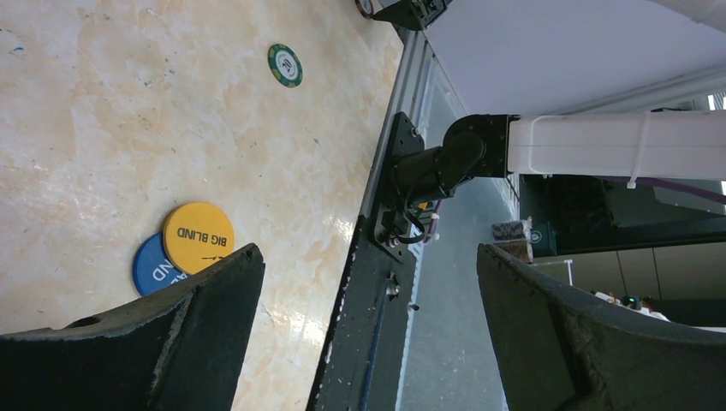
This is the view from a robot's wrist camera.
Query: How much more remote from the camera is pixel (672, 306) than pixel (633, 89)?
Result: The gap is 284.2 cm.
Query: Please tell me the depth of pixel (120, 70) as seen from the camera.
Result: 21.9 cm.
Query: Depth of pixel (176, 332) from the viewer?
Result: 8.3 cm, roughly.
